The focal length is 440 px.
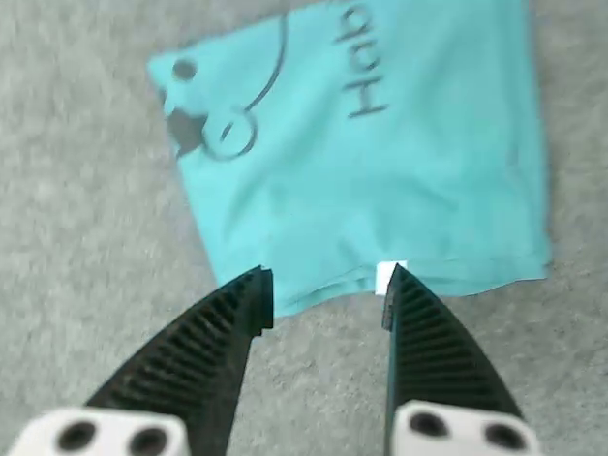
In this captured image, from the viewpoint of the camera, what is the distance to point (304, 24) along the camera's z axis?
0.195m

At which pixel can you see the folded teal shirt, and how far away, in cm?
(361, 160), 20.9 cm

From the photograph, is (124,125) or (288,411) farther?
(288,411)

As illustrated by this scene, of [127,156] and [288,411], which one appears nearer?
[127,156]

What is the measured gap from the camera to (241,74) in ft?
0.659

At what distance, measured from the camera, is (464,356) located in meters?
0.096

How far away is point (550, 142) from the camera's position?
22.4 cm

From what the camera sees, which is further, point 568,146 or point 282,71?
point 568,146

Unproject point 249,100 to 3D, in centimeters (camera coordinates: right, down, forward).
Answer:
(-2.6, -6.0, 20.5)

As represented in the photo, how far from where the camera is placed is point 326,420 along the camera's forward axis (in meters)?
0.266

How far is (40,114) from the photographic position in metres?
0.224

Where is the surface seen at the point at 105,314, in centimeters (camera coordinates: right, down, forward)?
(-11.3, 4.9, 25.0)

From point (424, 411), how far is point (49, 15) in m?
0.241

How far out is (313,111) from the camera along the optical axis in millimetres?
205

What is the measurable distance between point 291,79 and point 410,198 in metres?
0.078

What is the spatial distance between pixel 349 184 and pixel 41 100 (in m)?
0.162

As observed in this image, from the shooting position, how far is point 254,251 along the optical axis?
0.214 meters

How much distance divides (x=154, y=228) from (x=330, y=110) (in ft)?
0.371
